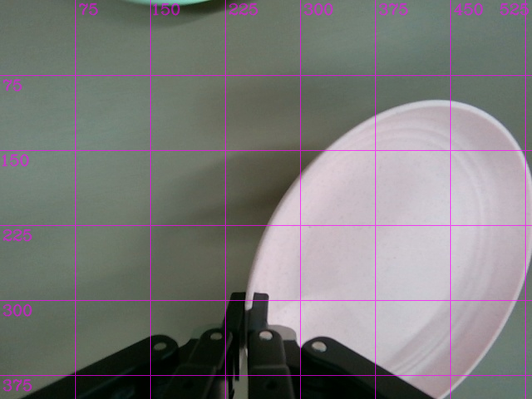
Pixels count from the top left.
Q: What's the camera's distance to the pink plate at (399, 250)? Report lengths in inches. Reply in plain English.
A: Relative to the camera, the pink plate at (399, 250) sits at a depth of 7.8 inches.
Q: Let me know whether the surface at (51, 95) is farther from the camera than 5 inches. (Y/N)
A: Y
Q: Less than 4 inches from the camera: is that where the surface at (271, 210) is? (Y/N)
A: N
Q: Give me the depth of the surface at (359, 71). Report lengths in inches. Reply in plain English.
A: The distance between the lens and the surface at (359, 71) is 10.3 inches.
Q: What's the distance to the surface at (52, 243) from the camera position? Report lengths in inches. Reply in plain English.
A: The range from the camera to the surface at (52, 243) is 9.9 inches.
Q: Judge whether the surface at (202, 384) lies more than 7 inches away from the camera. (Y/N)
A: N
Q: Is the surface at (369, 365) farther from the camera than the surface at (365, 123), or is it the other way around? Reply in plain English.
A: Between the surface at (369, 365) and the surface at (365, 123), the object deeper in the scene is the surface at (365, 123).
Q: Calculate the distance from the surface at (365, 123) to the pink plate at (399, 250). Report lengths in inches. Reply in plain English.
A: The distance from the surface at (365, 123) to the pink plate at (399, 250) is 3.3 inches.
